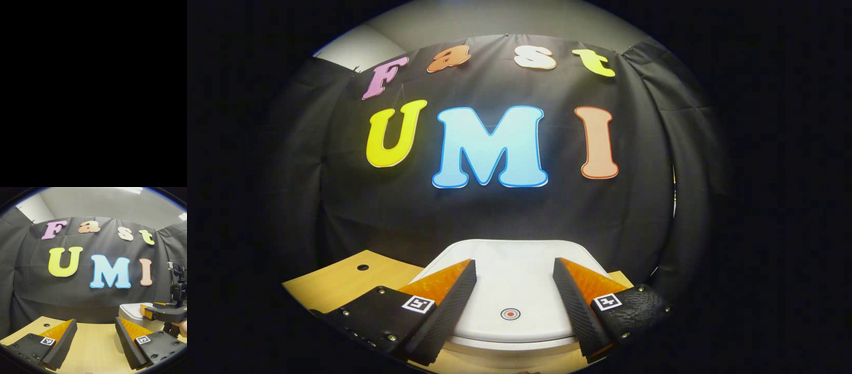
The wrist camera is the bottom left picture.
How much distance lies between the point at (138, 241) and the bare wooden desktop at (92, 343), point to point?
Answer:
128.0 cm
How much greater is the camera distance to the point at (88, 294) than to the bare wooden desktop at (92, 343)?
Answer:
32.3 cm
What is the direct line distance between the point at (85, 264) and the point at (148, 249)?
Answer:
85.0 cm
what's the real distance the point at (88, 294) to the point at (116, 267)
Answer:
40.0 cm
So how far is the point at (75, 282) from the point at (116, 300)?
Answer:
42.0 cm
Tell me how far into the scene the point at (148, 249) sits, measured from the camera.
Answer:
85.5 cm
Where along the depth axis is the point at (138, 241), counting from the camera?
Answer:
85.6 cm
